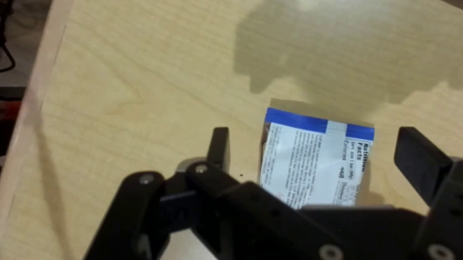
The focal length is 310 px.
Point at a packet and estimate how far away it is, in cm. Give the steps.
Position in the image: (316, 163)
Endpoints: (261, 151), (364, 173)
Size in pixels = √((364 - 261)² + (173 - 151)²) = 105 px
True size ≈ 7.0 cm
Distance = focal length · true size / size in pixels = 310 · 7.0 / 105 = 20.7 cm
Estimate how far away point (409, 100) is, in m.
0.206
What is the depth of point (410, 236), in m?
0.086
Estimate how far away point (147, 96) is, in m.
0.227
